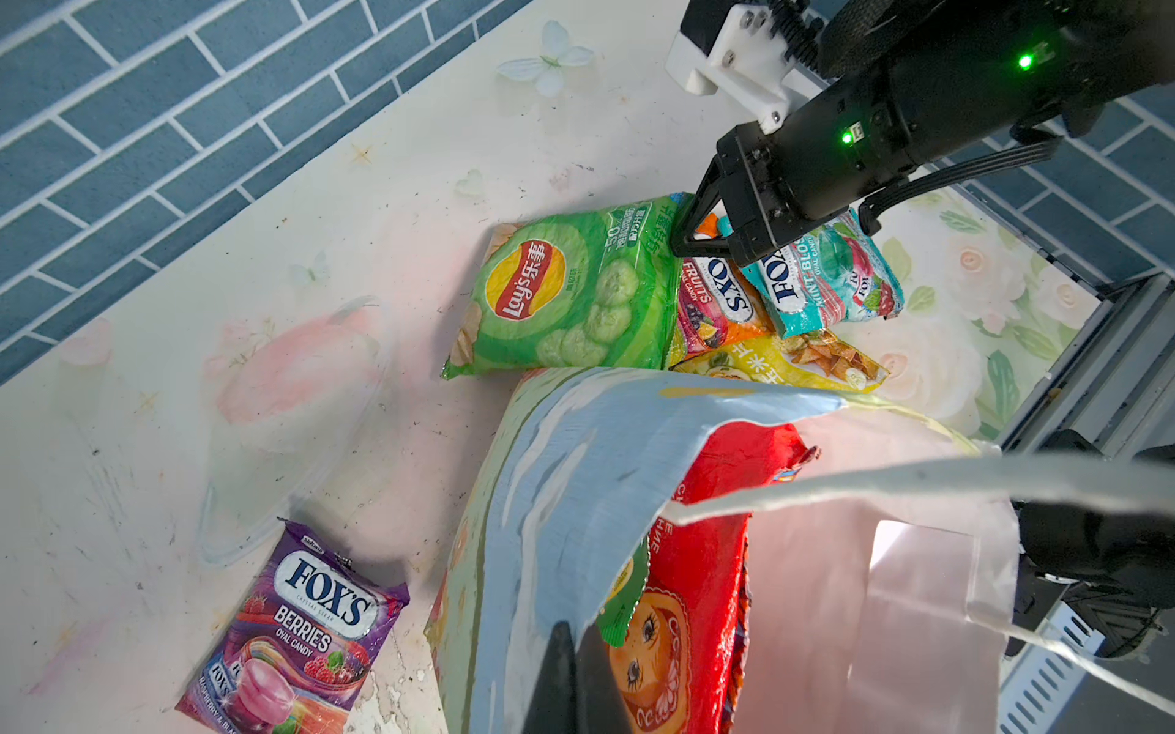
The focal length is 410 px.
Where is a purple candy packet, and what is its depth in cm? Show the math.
Pixel: (283, 674)
Edges: (236, 614), (360, 687)
Size in pixels = sqrt((360 - 236)**2 + (687 - 614)**2) = 144 px
Physical size ~ 12.0 cm
Depth = focal length * physical size / size in pixels = 410 * 12.0 / 144 = 34.2 cm
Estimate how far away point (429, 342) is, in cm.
41.6
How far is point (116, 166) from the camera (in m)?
0.381
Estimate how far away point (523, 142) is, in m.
0.473
